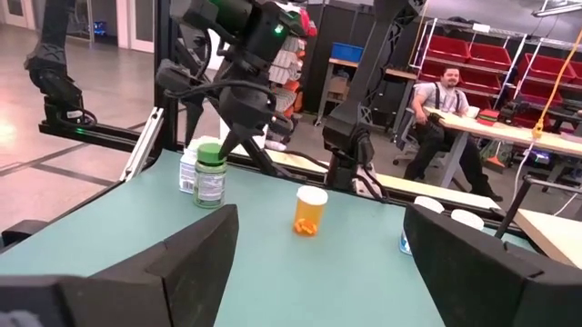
The lateral offset of the green cap from the gripper fingertips is 14 cm left.
Projected onto the approach axis, the distance from the fingertips to the green cap comes to 32 cm.
